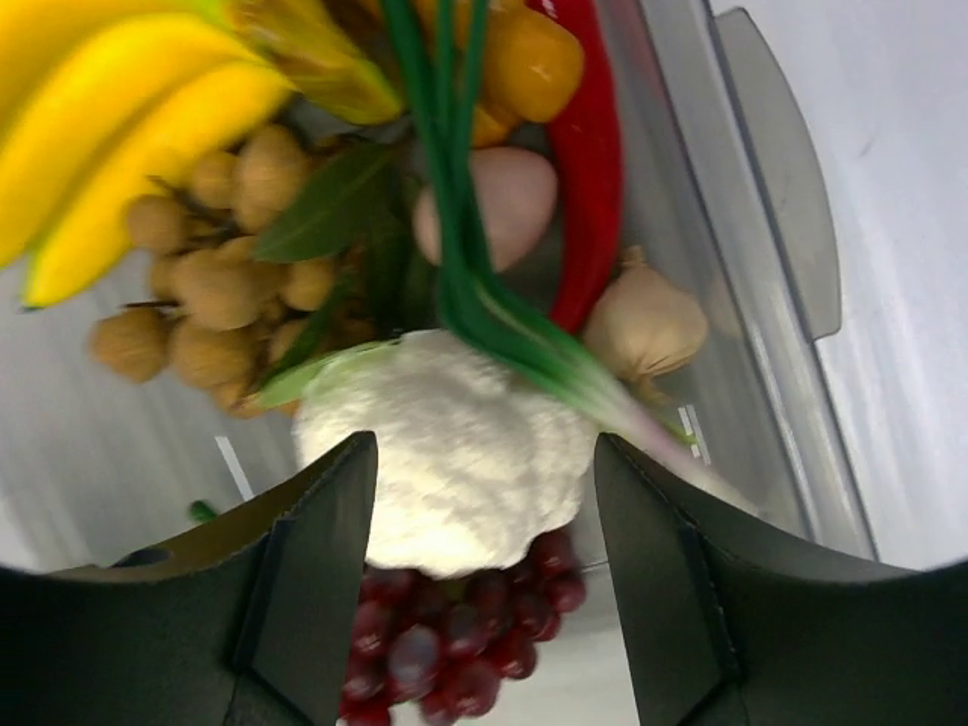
If you read the image row by row starting at the top edge, which of the white cauliflower or the garlic bulb comes up first?
=> The garlic bulb
With sorted(objs, key=lambda o: -o.x), would the garlic bulb appear after or before a detection at the image's centre column?
=> Before
Swinging the camera right or left: which one points it more away from the garlic bulb?
=> Left
Does moving the white cauliflower a short way to the left in the image take it farther from the red chili at (x=590, y=182)?
=> Yes
If a person looks straight into the lens, is the red chili at (x=590, y=182) on their right side relative to the white cauliflower?
=> No
